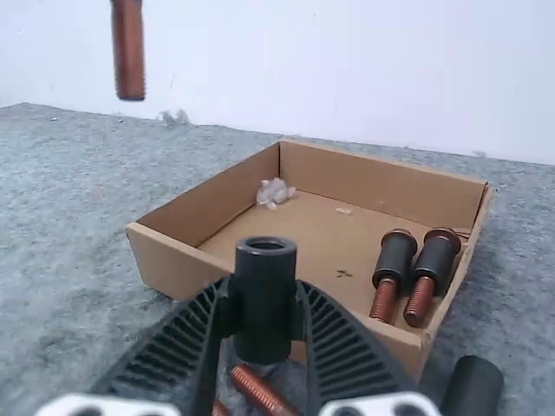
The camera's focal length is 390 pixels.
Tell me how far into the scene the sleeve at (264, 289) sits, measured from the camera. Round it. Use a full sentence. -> From where the picture was taken, the sleeve at (264, 289) is about 12 cm away.
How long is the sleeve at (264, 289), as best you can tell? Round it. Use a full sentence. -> The real-world length of the sleeve at (264, 289) comes to approximately 4 cm.
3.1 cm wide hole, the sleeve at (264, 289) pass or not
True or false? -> true
